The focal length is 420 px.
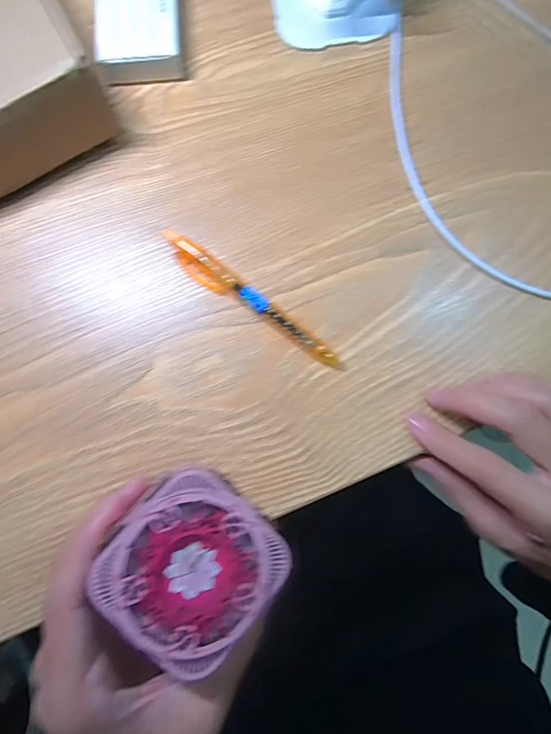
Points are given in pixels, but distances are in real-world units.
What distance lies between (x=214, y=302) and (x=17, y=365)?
0.13m

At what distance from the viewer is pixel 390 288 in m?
0.28

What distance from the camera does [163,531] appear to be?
0.581 ft

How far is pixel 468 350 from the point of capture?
0.27 meters

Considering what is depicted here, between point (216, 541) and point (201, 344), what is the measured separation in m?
0.12

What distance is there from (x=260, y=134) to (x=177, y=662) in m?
0.31

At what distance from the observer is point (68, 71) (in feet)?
0.77

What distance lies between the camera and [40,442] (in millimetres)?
252

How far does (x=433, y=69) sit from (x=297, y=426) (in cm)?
28.1

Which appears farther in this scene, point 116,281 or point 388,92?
point 388,92

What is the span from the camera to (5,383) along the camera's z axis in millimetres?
258

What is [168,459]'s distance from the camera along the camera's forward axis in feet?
0.83

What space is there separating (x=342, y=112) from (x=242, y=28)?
10.6 centimetres

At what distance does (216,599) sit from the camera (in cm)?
18.1

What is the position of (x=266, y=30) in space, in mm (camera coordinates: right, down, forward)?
(-8, -257, 309)

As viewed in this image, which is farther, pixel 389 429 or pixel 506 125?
pixel 506 125

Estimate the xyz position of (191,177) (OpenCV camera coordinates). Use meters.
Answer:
(-0.060, -0.134, 0.287)

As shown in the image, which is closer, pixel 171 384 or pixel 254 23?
pixel 171 384

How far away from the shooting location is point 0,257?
26.4 centimetres

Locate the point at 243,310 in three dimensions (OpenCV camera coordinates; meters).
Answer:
(-0.022, -0.037, 0.271)

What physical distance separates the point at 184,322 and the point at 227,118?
155mm
